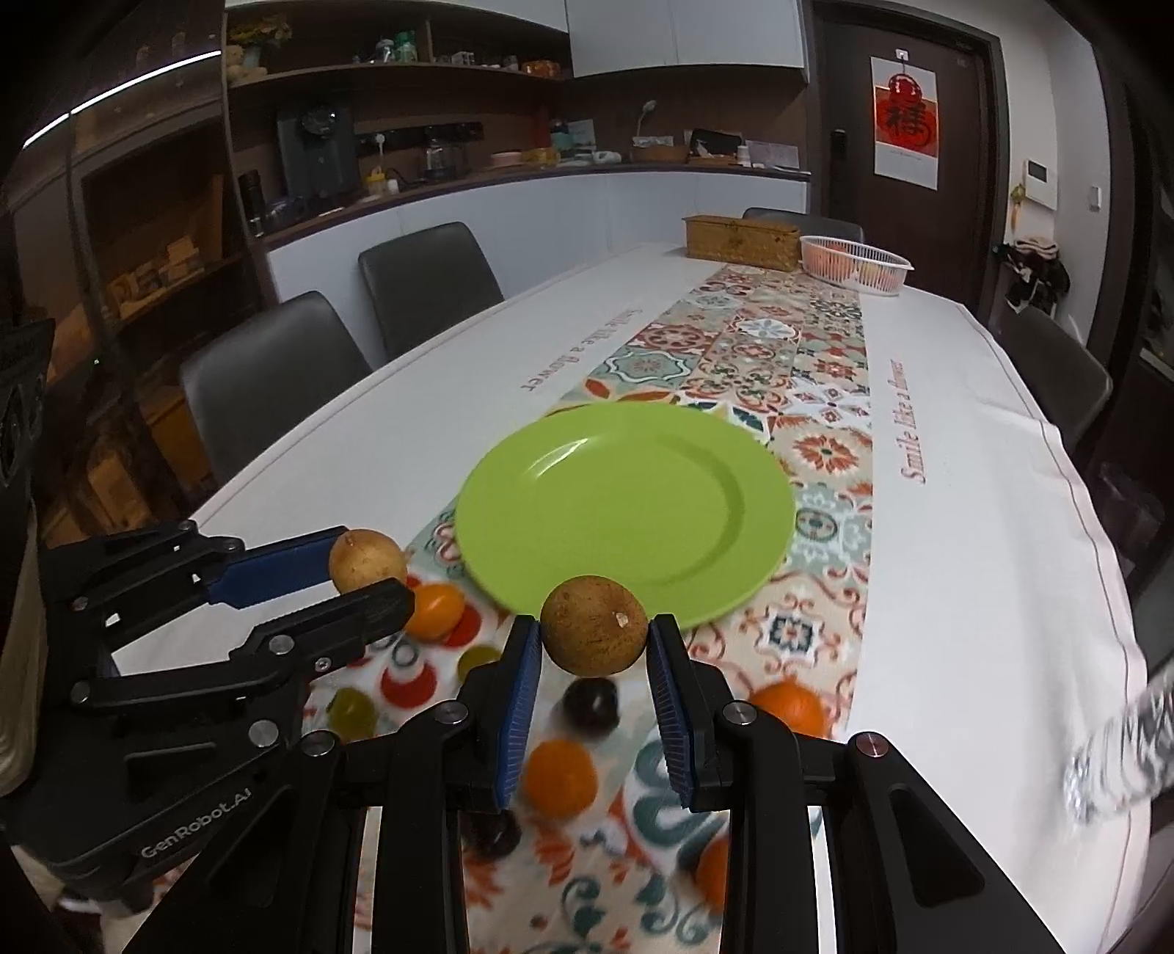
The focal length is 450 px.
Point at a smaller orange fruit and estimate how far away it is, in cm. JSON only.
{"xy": [560, 783], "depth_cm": 15.3}
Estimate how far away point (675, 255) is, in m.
0.929
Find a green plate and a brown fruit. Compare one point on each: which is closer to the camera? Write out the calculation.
Green plate: pixel (666, 501), depth ≈ 29.7 cm
Brown fruit: pixel (593, 624), depth ≈ 10.9 cm
Comparison: 10.9 < 29.7
Closer: brown fruit
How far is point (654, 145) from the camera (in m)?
1.581
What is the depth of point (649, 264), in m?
0.866
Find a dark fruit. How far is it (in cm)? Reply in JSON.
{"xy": [588, 700], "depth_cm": 18.5}
